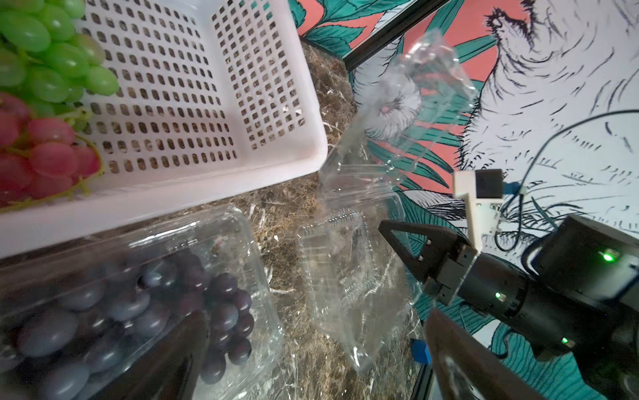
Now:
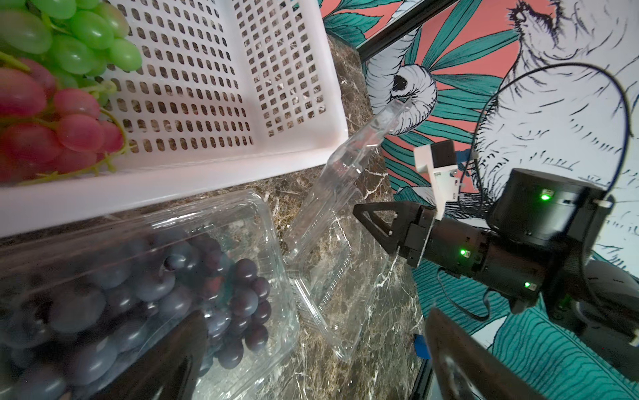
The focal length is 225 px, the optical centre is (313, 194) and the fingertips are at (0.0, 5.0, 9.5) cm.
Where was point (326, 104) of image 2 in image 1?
[305, 116]
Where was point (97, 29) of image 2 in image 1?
[71, 59]
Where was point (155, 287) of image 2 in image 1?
[128, 307]
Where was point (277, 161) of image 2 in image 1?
[261, 173]
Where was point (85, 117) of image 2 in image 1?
[57, 144]
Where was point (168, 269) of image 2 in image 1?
[142, 288]
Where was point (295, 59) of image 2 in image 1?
[274, 74]
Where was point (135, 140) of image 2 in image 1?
[115, 161]
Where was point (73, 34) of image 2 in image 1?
[49, 64]
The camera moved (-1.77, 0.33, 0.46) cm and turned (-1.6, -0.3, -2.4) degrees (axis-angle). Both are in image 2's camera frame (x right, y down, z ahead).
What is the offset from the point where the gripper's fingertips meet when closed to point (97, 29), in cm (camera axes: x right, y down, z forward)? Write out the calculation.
Same point in image 1: (71, 59)
Lens distortion: small
Corrected for the turn = (71, 59) rotated by (1.6, 0.3, 2.4) degrees = (75, 41)
Parallax in x = 75 − 97 = -22 px
Pixels from centre = 75 − 313 = -238 px
Depth = (focal length × move right − pixels from centre × move ahead) / parallax = (225 × (-1.77) − (-238) × 0.46) / (-22) = (-398.25 − (-109.48)) / (-22) = -288.77 / (-22) = 13.1 cm
Right of the camera ≈ -12.7 cm
Down from the camera ≈ -9.0 cm
Offset = (right, down, depth) − fingertips = (-12.7, -9.0, 13.1) − (0.0, 5.0, 9.5) = (-12.7, -14.0, 3.6) cm
Would the fingertips close on that exact spot? no
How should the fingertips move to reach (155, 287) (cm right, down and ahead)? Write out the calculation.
Same point in image 1: (128, 307)
Lens distortion: small
Corrected for the turn = (128, 307) rotated by (1.6, 0.3, 2.4) degrees = (128, 291)
Parallax in x = 128 − 155 = -27 px
Pixels from centre = 128 − 313 = -185 px
Depth = (focal length × move right − pixels from centre × move ahead) / parallax = (225 × (-1.77) − (-185) × 0.46) / (-27) = (-398.25 − (-85.1)) / (-27) = -313.15 / (-27) = 11.6 cm
Right of the camera ≈ -8.2 cm
Down from the camera ≈ 4.5 cm
Offset = (right, down, depth) − fingertips = (-8.2, 4.5, 11.6) − (0.0, 5.0, 9.5) = (-8.2, -0.5, 2.1) cm
Would the fingertips close on that exact spot? no
